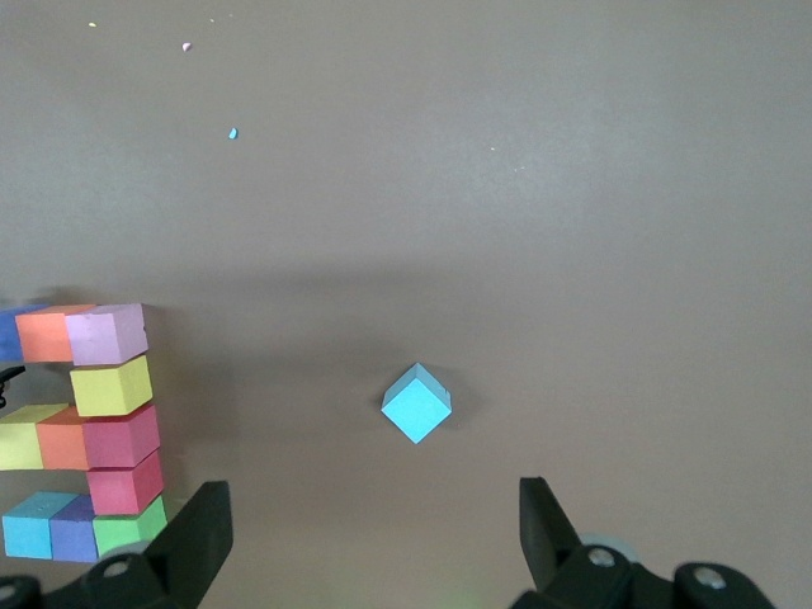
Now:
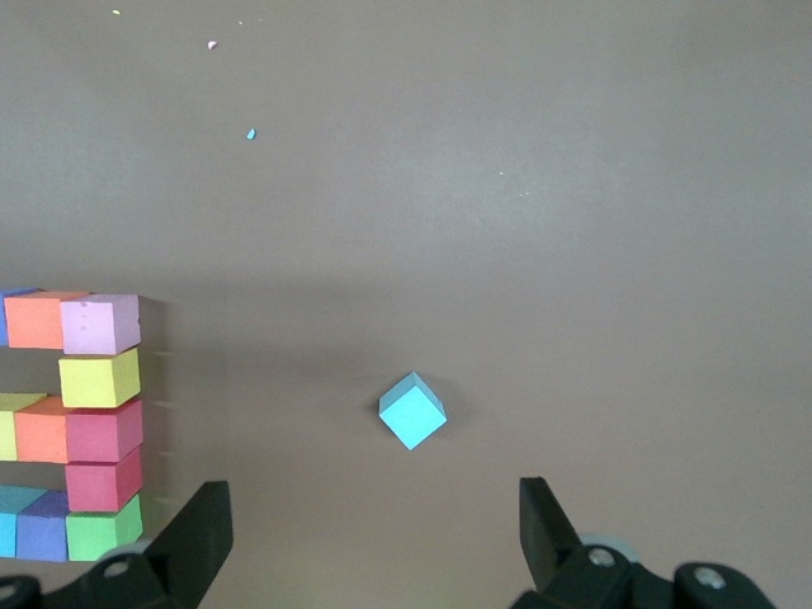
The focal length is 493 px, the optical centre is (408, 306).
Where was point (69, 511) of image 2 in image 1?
[95, 515]
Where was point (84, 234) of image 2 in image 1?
[85, 247]
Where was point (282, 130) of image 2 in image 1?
[263, 126]
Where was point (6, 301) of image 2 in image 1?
[17, 318]
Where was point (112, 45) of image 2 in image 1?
[92, 58]
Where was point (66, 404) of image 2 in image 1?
[81, 413]
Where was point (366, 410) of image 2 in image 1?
[370, 405]
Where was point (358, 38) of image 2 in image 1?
[331, 22]
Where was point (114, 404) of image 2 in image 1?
[125, 411]
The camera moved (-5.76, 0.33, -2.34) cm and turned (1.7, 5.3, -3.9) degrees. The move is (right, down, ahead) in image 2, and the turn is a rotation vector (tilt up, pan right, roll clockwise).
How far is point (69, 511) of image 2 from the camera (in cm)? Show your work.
In image 1: (95, 515)
Lens distortion: small
Without the rotation = (95, 515) rotated by (-1.7, -5.3, 3.9) degrees = (6, 522)
Parallax in x = 6 - 69 = -63 px
Pixels from centre = 6 - 408 = -402 px
Depth = (focal length * move right - pixels from centre * move ahead) / parallax = (493 * (-5.76) - (-402) * (-2.34)) / (-63) = (-2839.68 - 940.68) / (-63) = -3780.36 / (-63) = 60.0 cm
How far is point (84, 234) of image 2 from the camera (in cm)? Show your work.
In image 1: (85, 247)
Lens distortion: small
Without the rotation = (85, 247) rotated by (-1.7, -5.3, 3.9) degrees = (22, 233)
Parallax in x = 22 - 84 = -62 px
Pixels from centre = 22 - 408 = -386 px
Depth = (focal length * move right - pixels from centre * move ahead) / parallax = (493 * (-5.76) - (-386) * (-2.34)) / (-62) = (-2839.68 - 903.24) / (-62) = -3742.92 / (-62) = 60.4 cm
